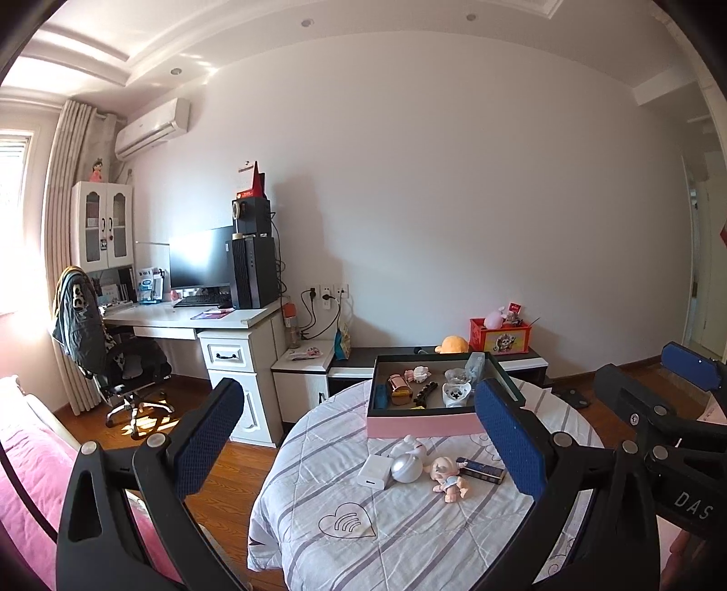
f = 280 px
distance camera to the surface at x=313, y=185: 156 cm
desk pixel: x=186, y=320
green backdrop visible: No
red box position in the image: x=500, y=339
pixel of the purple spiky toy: Not visible
